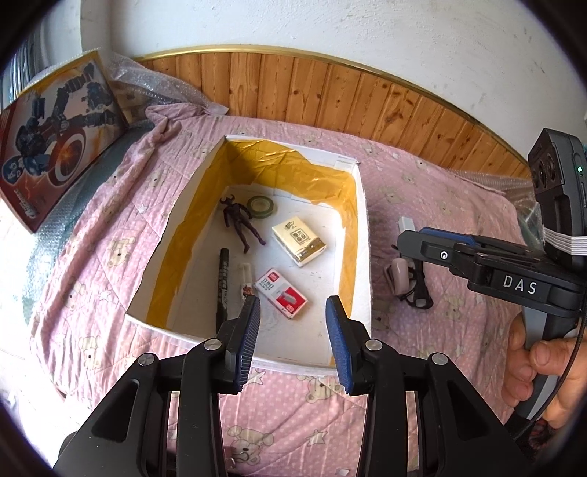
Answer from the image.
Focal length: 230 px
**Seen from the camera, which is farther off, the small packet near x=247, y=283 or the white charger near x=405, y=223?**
The white charger

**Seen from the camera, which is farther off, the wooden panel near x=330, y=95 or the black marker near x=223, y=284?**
The wooden panel

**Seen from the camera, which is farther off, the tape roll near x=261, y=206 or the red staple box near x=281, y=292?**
The tape roll

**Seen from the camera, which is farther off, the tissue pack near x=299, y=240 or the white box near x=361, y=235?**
The tissue pack

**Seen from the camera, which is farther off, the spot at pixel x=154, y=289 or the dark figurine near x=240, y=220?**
The dark figurine near x=240, y=220

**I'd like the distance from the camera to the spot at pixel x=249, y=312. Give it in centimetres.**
~10.0 centimetres

